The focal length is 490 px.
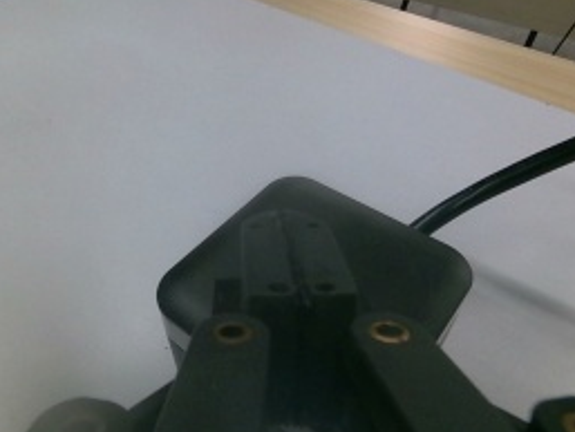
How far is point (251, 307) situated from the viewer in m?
0.079

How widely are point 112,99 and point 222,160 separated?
0.089 metres

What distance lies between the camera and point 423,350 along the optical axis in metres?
0.067

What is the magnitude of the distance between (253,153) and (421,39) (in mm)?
193

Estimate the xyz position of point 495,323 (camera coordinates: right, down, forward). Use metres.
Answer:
(0.072, 0.038, 0.177)

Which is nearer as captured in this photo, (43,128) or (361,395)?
(361,395)

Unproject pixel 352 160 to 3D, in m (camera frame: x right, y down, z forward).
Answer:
(0.030, -0.027, 0.237)

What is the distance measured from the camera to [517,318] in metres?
0.178

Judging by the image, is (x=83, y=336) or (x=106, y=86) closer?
(x=83, y=336)

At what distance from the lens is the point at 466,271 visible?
0.121 meters

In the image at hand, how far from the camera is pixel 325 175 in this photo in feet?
0.752

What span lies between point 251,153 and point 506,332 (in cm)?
13.4

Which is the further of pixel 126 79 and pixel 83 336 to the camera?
pixel 126 79

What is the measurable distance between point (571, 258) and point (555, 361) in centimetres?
4.9

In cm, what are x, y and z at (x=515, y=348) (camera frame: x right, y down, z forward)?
(7.6, 4.4, 17.0)

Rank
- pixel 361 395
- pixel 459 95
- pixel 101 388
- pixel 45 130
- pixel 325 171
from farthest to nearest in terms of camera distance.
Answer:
1. pixel 459 95
2. pixel 45 130
3. pixel 325 171
4. pixel 101 388
5. pixel 361 395

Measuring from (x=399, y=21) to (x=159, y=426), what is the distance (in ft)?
1.278

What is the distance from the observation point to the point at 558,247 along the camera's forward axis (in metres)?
0.203

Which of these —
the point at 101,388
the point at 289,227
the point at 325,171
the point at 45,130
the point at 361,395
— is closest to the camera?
the point at 361,395

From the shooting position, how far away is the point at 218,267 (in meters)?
0.106

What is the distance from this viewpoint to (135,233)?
0.661 feet

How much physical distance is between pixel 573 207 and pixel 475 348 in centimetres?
9.0

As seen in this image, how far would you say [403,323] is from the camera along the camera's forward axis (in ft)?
0.243
